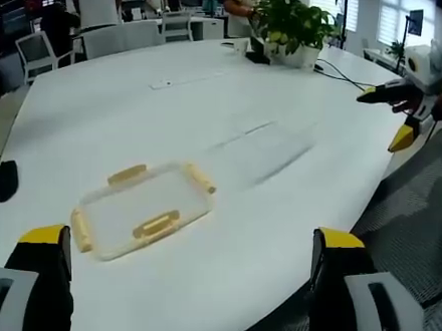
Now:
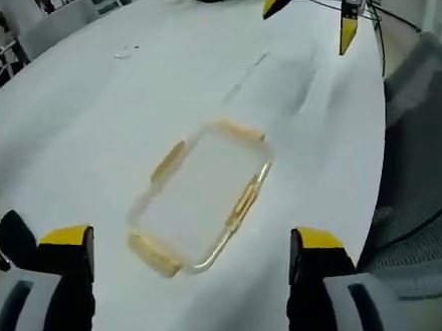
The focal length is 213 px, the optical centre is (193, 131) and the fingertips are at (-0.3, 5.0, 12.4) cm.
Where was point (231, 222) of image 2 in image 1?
[139, 235]
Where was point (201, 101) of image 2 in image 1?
[186, 144]
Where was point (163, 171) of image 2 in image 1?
[120, 180]
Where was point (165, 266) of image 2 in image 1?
[81, 242]
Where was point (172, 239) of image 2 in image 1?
[98, 228]
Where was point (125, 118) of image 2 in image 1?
[124, 135]
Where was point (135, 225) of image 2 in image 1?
[82, 207]
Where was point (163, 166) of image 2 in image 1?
[120, 176]
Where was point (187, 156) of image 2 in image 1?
[147, 180]
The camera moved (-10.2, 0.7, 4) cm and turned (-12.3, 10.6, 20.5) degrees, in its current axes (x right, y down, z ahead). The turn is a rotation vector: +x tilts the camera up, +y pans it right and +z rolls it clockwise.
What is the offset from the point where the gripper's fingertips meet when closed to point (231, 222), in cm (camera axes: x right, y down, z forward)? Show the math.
Match in image 1: (139, 235)
Lens distortion: noticeable, but triangulation still works here
Without the rotation = (139, 235) rotated by (12.3, -10.6, -20.5) degrees = (134, 205)
Shift in x = 134 - 231 = -97 px
Pixels from centre = 134 - 193 = -59 px
Depth = (focal length × move right - pixels from centre × move ahead) / shift = (213 × (-10.2) - (-59) × 4) / (-97) = (-2172.6 - (-236)) / (-97) = -1936.6 / (-97) = 20.0 cm
Right of the camera ≈ 3.8 cm
Down from the camera ≈ 9.1 cm
From the fingertips = (right, down, depth) - fingertips = (3.8, 9.1, 20.0) - (-0.3, 5.0, 12.4) = (4.1, 4.1, 7.6) cm
Between the fingers? no
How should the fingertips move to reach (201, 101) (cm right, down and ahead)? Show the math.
Match in image 1: (186, 144)
Lens distortion: small
Without the rotation = (186, 144) rotated by (12.3, -10.6, -20.5) degrees = (143, 108)
Shift in x = 143 - 201 = -58 px
Pixels from centre = 143 - 193 = -50 px
Depth = (focal length × move right - pixels from centre × move ahead) / shift = (213 × (-10.2) - (-50) × 4) / (-58) = (-2172.6 - (-200)) / (-58) = -1972.6 / (-58) = 34.0 cm
Right of the camera = (x - centre x) × depth / focal length = (201 - 193) × 34.0 / 213 = 1.3 cm
Down from the camera = (y - centre y) × depth / focal length = (101 - 131) × 34.0 / 213 = -4.8 cm
From the fingertips = (right, down, depth) - fingertips = (1.3, -4.8, 34.0) - (-0.3, 5.0, 12.4) = (1.6, -9.8, 21.6) cm
Between the fingers? no
